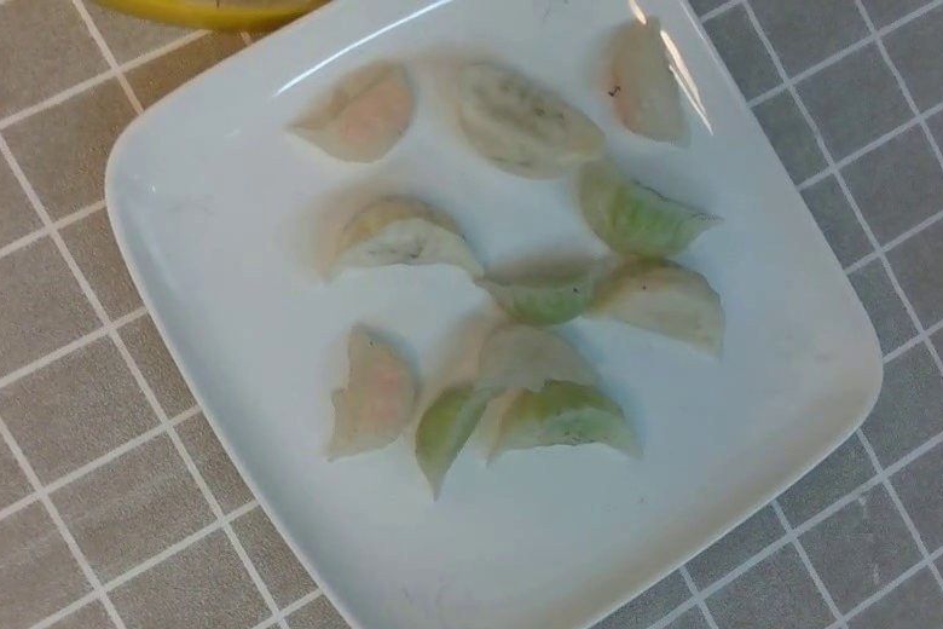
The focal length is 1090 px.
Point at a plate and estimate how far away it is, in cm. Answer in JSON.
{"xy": [554, 530], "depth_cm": 39.5}
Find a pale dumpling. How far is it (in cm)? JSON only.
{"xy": [354, 125], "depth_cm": 38.9}
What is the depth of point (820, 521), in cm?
42.7
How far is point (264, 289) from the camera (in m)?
0.386
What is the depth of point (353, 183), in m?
0.392
